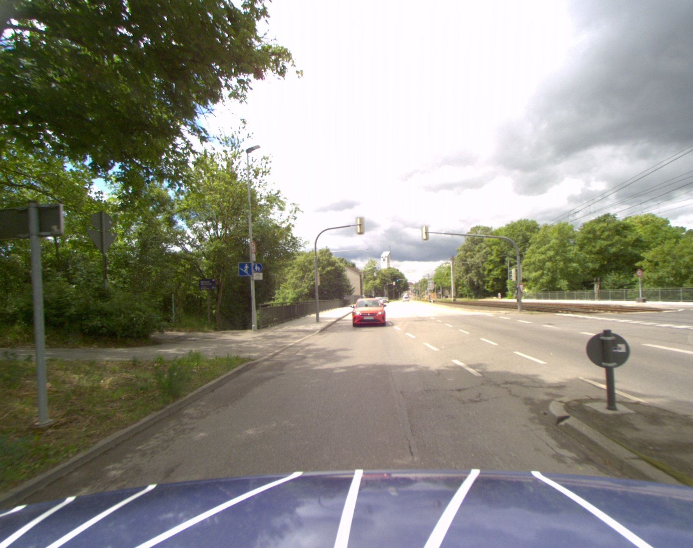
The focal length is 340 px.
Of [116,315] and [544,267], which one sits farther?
[544,267]

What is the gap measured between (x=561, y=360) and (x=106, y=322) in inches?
500

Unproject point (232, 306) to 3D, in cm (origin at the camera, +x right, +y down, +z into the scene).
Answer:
(-621, 185, 1916)

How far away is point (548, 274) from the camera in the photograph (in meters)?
54.6

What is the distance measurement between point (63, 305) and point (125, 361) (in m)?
3.24

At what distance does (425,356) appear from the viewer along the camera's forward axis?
33.3 feet

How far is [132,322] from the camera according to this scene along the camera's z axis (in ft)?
34.5

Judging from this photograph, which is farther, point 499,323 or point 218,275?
point 499,323

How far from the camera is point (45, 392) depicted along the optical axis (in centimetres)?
492

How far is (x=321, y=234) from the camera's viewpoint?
20398 millimetres

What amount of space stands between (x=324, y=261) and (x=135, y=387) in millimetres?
45250

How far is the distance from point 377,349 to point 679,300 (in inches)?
1370

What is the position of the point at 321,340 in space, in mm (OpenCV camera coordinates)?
(-920, 2596, 13305)

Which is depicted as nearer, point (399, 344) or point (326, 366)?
point (326, 366)

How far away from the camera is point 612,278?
183 feet

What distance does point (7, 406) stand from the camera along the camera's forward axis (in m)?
4.22

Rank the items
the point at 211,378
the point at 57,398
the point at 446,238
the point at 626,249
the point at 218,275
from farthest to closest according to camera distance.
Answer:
the point at 626,249
the point at 446,238
the point at 218,275
the point at 211,378
the point at 57,398

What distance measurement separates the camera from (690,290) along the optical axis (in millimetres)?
29906

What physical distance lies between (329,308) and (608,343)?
96.9 feet

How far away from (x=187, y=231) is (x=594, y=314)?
2724 cm

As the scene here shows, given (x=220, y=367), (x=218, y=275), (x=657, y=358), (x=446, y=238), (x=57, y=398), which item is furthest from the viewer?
(x=446, y=238)

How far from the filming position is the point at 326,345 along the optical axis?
464 inches

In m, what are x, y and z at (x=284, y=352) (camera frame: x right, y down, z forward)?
(-1.89, 2.43, 10.53)
